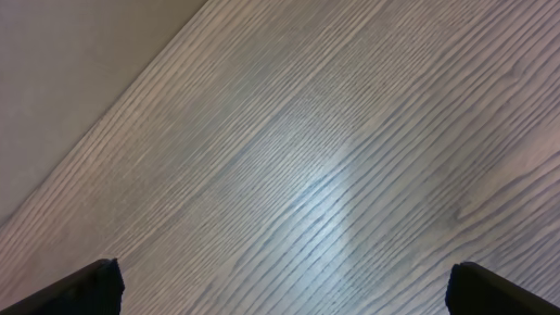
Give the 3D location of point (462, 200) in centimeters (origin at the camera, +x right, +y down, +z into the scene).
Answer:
(18.1, 4.2, 34.5)

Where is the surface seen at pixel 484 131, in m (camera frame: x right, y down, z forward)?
(0.204, -0.025, 0.345)

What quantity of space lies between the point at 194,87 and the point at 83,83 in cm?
12.8

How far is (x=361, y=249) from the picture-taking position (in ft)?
1.20

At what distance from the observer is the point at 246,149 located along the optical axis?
0.41 meters

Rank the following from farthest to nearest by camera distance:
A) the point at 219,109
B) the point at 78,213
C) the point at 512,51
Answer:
the point at 78,213, the point at 219,109, the point at 512,51

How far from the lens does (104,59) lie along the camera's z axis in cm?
40.4

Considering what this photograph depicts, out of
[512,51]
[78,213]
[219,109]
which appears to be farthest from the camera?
[78,213]

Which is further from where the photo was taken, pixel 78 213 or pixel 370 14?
pixel 78 213

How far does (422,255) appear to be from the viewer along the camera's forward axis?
0.35m

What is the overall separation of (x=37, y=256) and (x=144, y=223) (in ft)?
0.55

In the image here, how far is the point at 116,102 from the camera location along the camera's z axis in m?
0.46

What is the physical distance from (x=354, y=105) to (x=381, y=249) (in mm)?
153

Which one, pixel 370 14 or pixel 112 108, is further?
pixel 112 108

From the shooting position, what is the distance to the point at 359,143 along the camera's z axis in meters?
0.38

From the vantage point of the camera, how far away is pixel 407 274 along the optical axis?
1.156 ft

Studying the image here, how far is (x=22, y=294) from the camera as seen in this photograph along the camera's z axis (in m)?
0.47

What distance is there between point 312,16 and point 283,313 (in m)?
0.33

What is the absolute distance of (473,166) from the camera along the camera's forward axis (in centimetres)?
34.5

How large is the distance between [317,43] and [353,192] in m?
0.17

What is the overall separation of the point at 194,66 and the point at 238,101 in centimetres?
7.5

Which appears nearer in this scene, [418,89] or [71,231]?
[418,89]

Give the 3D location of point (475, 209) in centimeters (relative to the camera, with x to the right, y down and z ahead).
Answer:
(19.2, 5.0, 34.1)
